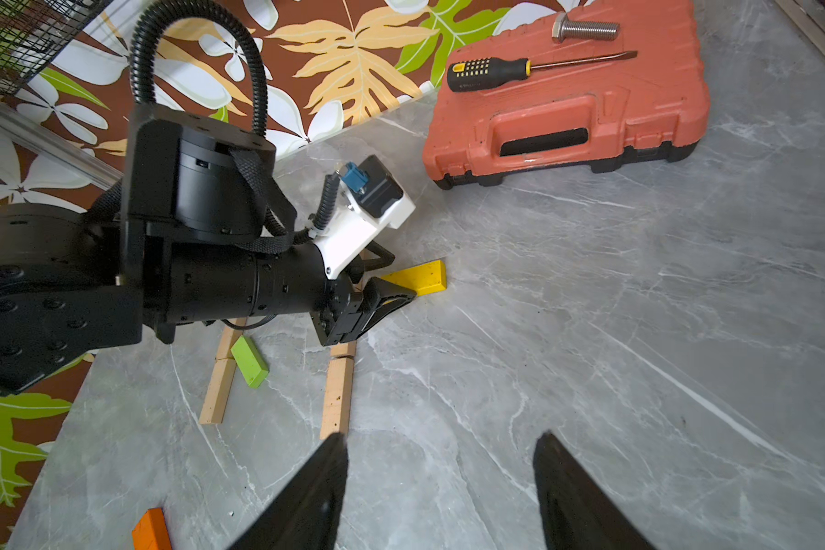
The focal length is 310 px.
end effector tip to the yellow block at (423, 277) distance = 25.1 cm.
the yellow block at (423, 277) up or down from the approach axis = Down.
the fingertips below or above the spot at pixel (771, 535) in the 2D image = Above.
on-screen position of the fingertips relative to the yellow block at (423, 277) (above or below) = Below.
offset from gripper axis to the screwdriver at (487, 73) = Right by 5.1 cm, then up by 12.0 cm.
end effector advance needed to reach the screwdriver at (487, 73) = 33.2 cm.
